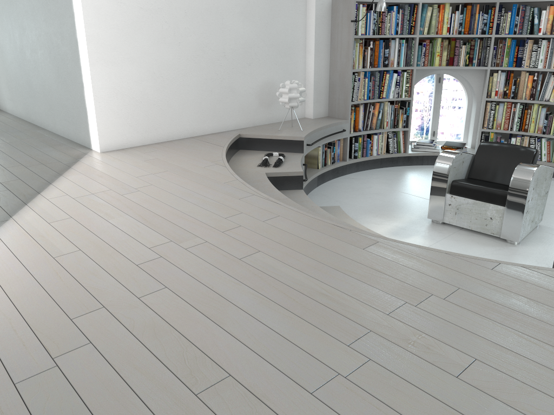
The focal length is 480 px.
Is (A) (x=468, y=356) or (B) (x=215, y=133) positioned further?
(B) (x=215, y=133)

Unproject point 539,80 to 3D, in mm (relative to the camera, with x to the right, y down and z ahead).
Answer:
(3147, -1350, 5758)

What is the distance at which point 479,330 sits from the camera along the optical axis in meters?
1.76

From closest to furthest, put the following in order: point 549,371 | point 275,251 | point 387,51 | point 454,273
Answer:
point 549,371 → point 454,273 → point 275,251 → point 387,51

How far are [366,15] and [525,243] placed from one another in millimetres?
3117

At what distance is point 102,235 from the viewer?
257 centimetres

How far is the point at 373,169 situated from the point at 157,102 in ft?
9.71

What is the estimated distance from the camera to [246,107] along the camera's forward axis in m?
5.29

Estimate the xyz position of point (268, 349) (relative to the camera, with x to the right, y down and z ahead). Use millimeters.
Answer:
(-31, 540, 1656)

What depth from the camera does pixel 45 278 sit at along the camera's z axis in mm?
2129

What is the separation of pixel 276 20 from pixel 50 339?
172 inches

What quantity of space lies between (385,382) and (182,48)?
3.87 m

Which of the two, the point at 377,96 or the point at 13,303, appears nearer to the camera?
the point at 13,303

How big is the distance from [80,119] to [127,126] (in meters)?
0.47

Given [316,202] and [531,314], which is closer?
[531,314]

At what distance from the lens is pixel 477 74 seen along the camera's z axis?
248 inches

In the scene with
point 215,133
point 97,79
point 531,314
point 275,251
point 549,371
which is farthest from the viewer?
point 215,133

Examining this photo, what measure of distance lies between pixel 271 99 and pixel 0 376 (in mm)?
4386

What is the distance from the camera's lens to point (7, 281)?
2.11 metres

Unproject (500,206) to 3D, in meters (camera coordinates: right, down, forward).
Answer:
(1.89, 0.11, 4.05)

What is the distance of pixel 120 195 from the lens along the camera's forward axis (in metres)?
3.19

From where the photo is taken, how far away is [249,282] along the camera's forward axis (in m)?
2.09

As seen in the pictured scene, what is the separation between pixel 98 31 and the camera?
4026 mm
